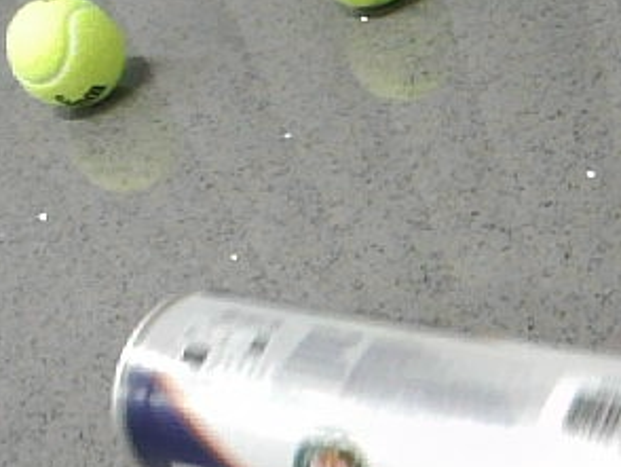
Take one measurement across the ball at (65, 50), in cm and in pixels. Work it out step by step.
Actual span ≈ 6.6 cm
Edges: (7, 50), (123, 50)
Span in pixels = 123 − 7 = 116 px
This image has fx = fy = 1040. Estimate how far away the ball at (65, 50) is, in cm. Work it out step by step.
Depth = focal length × actual span ÷ span in pixels = 1040 × 6.6 ÷ 116 = 59.2 cm
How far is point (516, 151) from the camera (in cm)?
49.5
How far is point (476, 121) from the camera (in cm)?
52.1
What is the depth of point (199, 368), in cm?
33.3
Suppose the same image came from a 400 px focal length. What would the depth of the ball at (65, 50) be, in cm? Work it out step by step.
Depth = focal length × actual span ÷ span in pixels = 400 × 6.6 ÷ 116 = 22.8 cm
